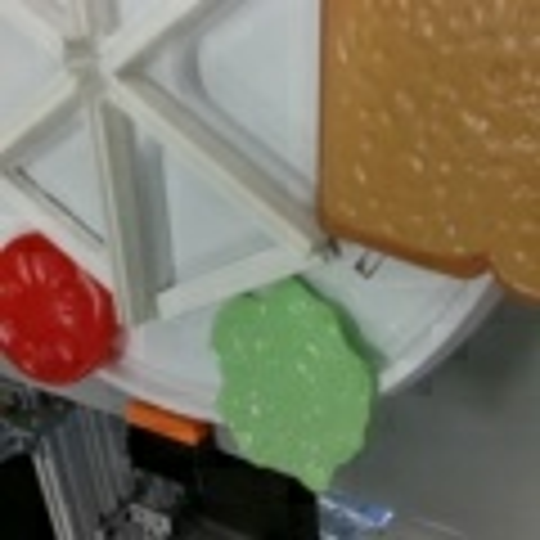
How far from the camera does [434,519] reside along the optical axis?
357 millimetres

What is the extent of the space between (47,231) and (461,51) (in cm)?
18.1

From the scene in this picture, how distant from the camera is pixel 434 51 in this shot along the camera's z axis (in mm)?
152

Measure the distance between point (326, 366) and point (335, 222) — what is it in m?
0.053

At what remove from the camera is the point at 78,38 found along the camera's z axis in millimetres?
207

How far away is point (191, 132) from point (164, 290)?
0.236 feet

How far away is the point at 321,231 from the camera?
197mm

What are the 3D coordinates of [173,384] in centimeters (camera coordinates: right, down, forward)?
(-4.9, 3.8, 28.2)

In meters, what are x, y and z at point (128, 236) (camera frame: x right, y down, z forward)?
(-0.057, -0.019, 0.236)

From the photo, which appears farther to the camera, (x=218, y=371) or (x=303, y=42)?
(x=218, y=371)

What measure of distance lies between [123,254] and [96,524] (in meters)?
0.504

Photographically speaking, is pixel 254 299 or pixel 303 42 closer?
pixel 303 42

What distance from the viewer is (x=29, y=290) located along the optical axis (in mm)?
286

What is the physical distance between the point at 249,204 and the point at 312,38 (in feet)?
0.159

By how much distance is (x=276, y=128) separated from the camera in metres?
0.204

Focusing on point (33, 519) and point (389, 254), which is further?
point (33, 519)

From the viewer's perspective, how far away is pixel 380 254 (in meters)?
0.205

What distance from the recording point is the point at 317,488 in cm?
23.4

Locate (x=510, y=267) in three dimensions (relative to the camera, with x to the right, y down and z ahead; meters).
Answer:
(0.051, -0.006, 0.159)

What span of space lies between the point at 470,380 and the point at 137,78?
0.192 m

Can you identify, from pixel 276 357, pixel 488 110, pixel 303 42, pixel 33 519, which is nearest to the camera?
pixel 488 110

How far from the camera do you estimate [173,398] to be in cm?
27.6

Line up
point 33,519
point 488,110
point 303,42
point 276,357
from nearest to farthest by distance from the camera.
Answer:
1. point 488,110
2. point 303,42
3. point 276,357
4. point 33,519
